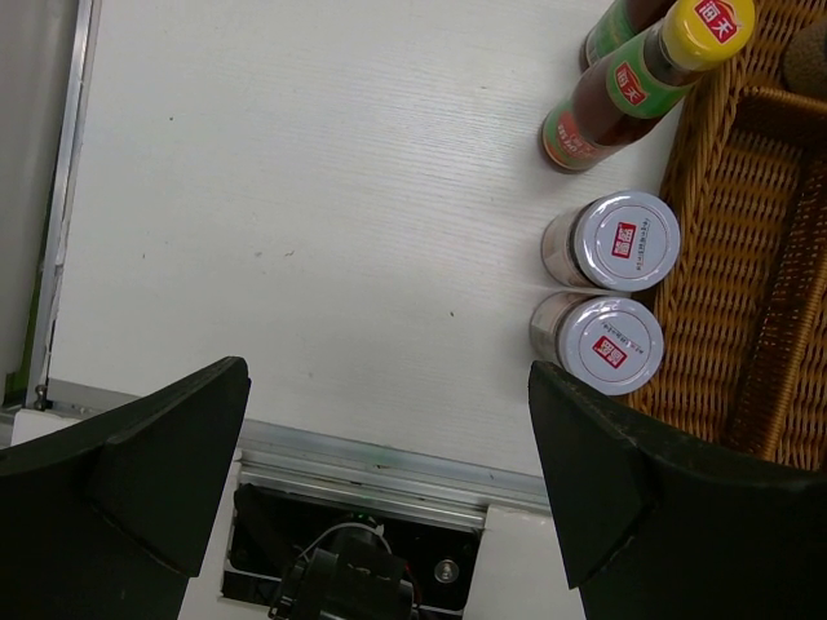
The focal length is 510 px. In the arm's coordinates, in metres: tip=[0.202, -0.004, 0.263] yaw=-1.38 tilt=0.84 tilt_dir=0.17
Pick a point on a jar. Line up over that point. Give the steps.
Jar: at (604, 339)
Where the gripper would land: (392, 321)
Gap right in the picture ~ 0.129 m
Gap up in the picture ~ -0.006 m
Picture right, in the arm's axes = (cos(yaw), sin(yaw)) = (cos(-1.38), sin(-1.38)) = (0.190, -0.982)
Picture up, in the arm's axes = (-sin(yaw), cos(yaw)) = (0.982, 0.190)
Move = gap right * picture right + gap up * picture up = 0.129 * (0.190, -0.982) + (-0.006) * (0.982, 0.190) = (0.019, -0.128) m
Target = tip + move = (0.202, -0.004) + (0.019, -0.128) = (0.221, -0.132) m
Distance to move = sqrt(0.019**2 + (-0.128)**2) = 0.129 m
Already lined up (within 0.02 m)? 0.129 >= 0.02, so no
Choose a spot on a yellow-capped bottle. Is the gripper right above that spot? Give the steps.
Yellow-capped bottle: at (622, 97)
Where the gripper would land: (392, 321)
Gap right in the picture ~ 0.118 m
Gap up in the picture ~ 0.123 m
Picture right, in the arm's axes = (cos(yaw), sin(yaw)) = (cos(-1.38), sin(-1.38)) = (0.190, -0.982)
Picture up, in the arm's axes = (-sin(yaw), cos(yaw)) = (0.982, 0.190)
Move = gap right * picture right + gap up * picture up = 0.118 * (0.190, -0.982) + 0.123 * (0.982, 0.190) = (0.143, -0.093) m
Target = tip + move = (0.202, -0.004) + (0.143, -0.093) = (0.345, -0.097) m
Distance to move = sqrt(0.143**2 + (-0.093)**2) = 0.171 m
Lined up (within 0.02 m)? 0.171 >= 0.02, so no
